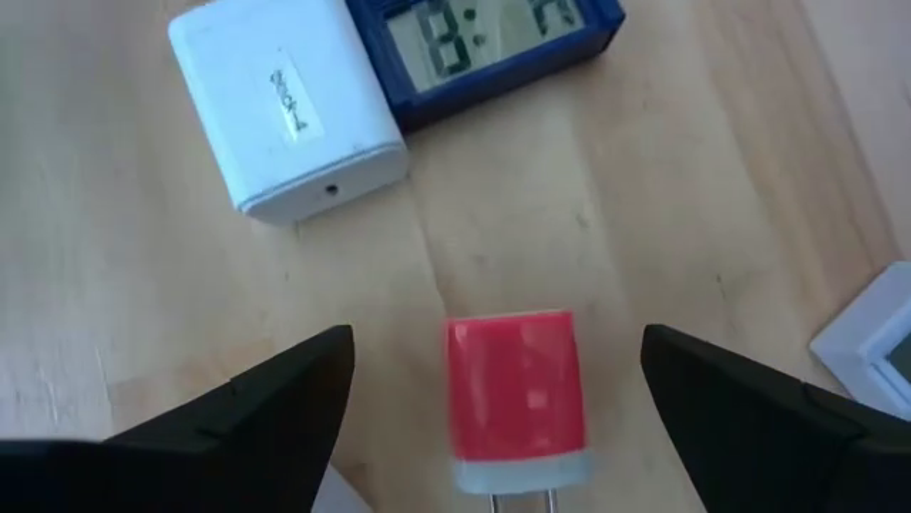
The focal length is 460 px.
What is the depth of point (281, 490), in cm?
7.2
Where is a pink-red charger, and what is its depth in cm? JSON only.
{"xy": [515, 395], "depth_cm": 8.5}
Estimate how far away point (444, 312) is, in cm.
11.6
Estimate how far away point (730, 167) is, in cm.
12.2
